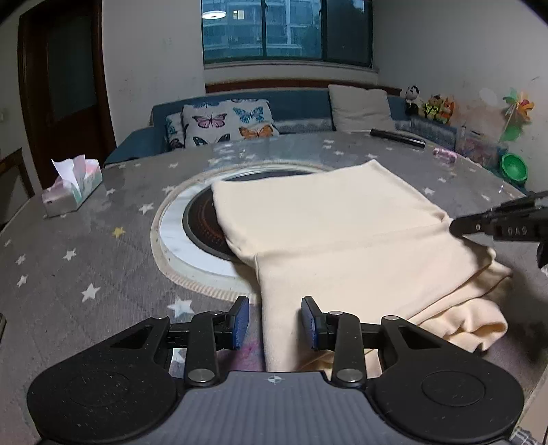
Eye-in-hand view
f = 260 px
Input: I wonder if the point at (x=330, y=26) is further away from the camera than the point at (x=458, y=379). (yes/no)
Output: yes
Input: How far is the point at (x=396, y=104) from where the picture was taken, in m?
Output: approx. 1.96 meters
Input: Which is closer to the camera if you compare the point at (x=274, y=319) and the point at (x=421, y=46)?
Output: the point at (x=274, y=319)
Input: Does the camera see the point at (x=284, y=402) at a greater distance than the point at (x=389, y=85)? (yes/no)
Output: no
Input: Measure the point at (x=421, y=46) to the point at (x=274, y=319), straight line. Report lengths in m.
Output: approx. 2.87 meters
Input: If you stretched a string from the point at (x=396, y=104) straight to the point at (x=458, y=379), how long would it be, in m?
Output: approx. 2.56 meters
